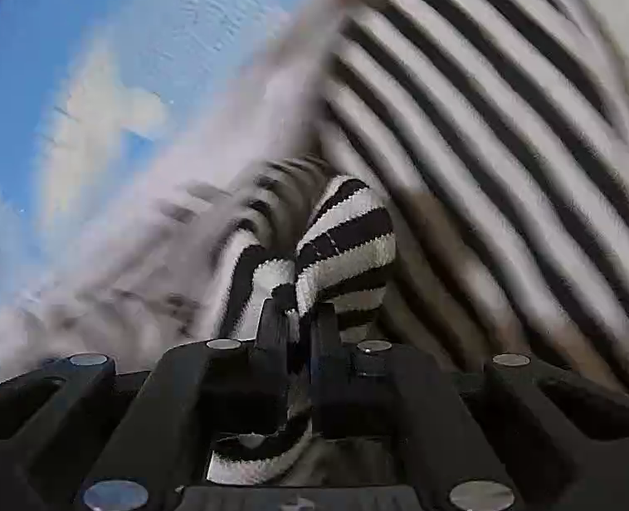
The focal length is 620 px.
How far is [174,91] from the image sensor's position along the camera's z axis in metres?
0.385

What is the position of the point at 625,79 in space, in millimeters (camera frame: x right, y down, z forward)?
(113, -61, 198)

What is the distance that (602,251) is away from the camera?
0.649 feet

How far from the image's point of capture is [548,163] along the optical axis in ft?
0.701

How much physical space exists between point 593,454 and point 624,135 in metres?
0.165

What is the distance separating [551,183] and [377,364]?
0.462 feet

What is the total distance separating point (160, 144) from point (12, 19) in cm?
37.8

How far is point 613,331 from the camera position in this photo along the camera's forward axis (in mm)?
192

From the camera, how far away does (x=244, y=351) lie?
10.5 cm

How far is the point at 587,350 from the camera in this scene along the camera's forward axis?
197mm

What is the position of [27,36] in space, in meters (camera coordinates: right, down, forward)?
(-0.301, -0.222, 0.569)

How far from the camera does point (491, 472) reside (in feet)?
0.214

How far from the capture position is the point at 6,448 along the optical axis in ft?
0.212

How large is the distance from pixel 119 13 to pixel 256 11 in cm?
16.9

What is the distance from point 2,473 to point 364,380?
57 millimetres

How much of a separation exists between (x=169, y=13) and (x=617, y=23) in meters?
0.309

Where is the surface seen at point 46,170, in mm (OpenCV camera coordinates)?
(-228, -68, 490)

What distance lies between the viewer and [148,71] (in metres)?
0.410

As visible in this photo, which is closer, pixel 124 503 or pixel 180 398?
pixel 124 503
